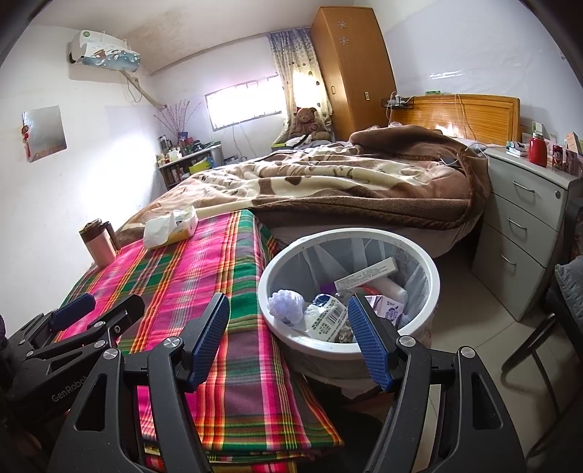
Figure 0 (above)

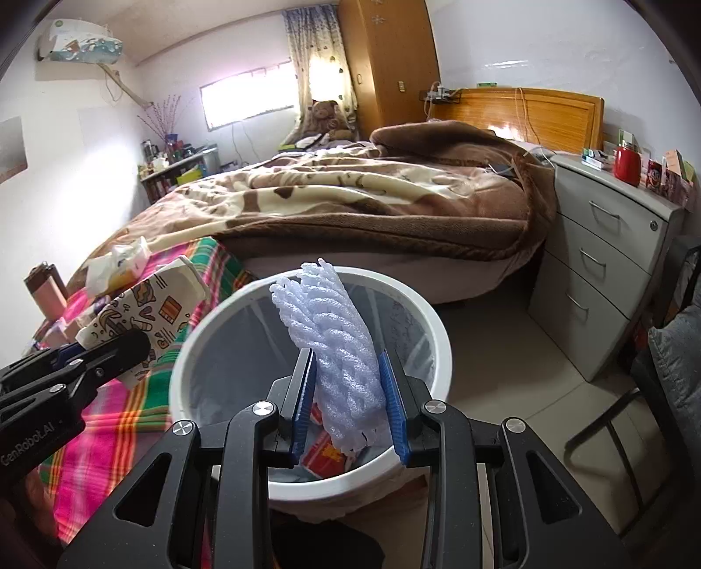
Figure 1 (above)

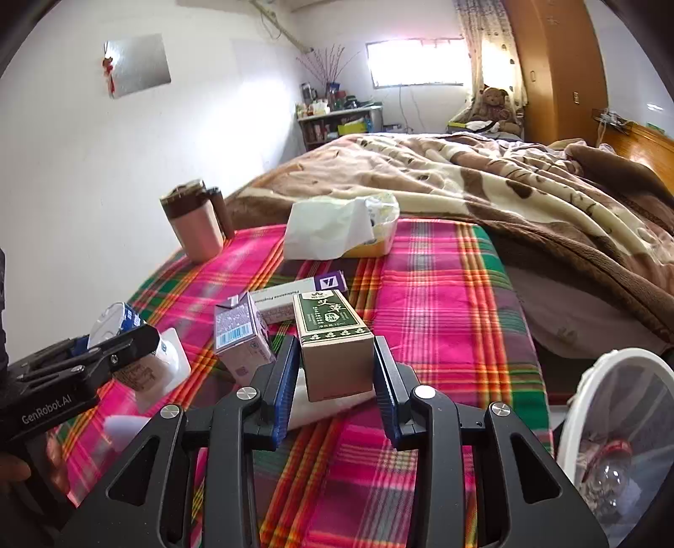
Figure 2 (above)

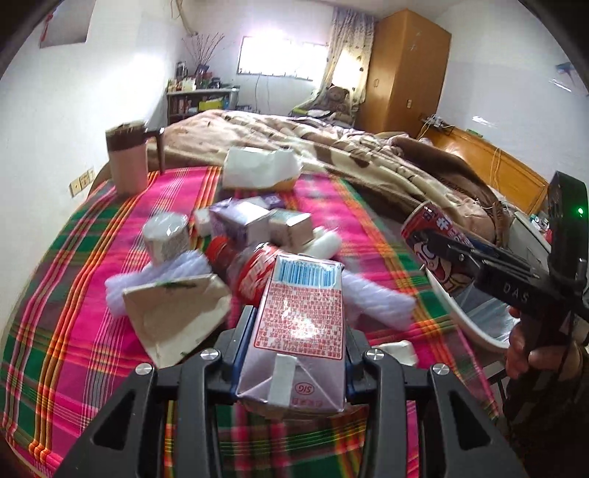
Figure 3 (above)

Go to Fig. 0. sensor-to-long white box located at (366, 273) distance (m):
0.33
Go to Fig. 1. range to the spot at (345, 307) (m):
0.14
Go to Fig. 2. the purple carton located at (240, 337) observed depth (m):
0.18
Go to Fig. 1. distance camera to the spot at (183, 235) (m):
0.63
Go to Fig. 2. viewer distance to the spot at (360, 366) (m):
0.11
